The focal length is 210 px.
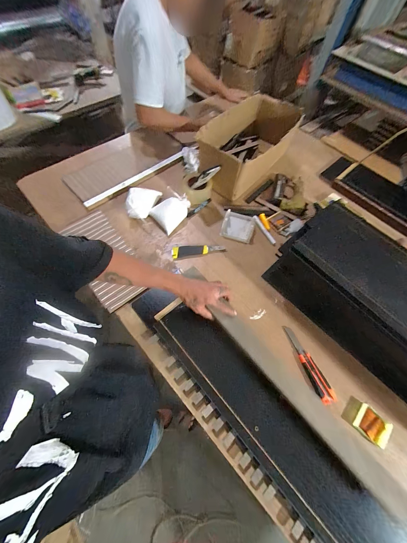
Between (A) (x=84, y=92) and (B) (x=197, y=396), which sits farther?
(A) (x=84, y=92)

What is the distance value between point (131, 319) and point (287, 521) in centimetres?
56.9

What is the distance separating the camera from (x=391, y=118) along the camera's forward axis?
179.3 centimetres

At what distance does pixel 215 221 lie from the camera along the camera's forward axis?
79.0 cm

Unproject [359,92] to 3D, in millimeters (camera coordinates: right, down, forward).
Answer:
(1466, -1698, 1987)

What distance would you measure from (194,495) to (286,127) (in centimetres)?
190.4

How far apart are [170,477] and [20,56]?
3.075m

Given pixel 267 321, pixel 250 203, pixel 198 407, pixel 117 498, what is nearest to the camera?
pixel 198 407

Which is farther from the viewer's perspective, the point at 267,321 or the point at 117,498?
the point at 117,498

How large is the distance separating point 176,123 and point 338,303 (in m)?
0.913

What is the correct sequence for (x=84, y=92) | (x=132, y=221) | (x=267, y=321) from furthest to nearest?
(x=84, y=92), (x=132, y=221), (x=267, y=321)

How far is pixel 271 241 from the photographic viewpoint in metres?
0.762

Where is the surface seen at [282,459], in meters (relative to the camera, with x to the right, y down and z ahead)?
(0.177, 0.420, 0.470)

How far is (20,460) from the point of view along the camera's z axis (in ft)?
0.604

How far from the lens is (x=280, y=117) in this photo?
3.047 ft

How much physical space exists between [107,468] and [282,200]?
2.957ft

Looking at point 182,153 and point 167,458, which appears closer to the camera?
point 182,153

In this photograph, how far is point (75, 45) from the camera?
5.803 feet

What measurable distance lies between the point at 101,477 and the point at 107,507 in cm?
124.5

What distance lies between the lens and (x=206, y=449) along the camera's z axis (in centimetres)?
122.4

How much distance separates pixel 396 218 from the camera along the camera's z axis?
2.723 feet

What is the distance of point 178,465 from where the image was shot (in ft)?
3.927

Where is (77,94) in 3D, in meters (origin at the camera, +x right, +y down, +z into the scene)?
(-0.886, -1.249, 1.439)
